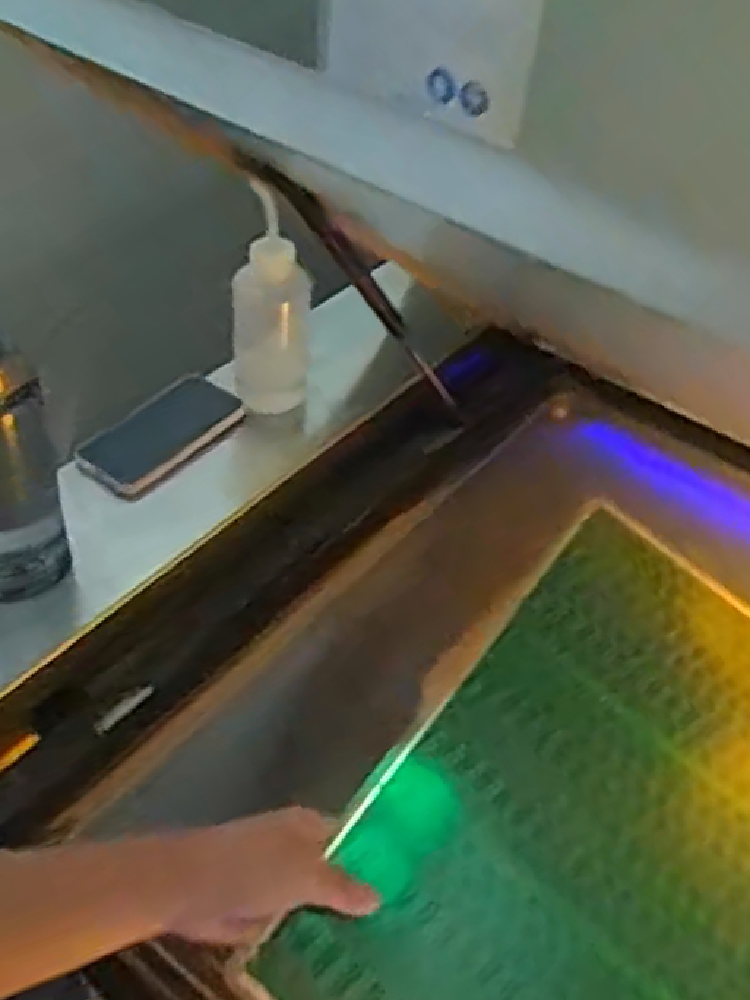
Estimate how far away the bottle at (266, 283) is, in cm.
95.3
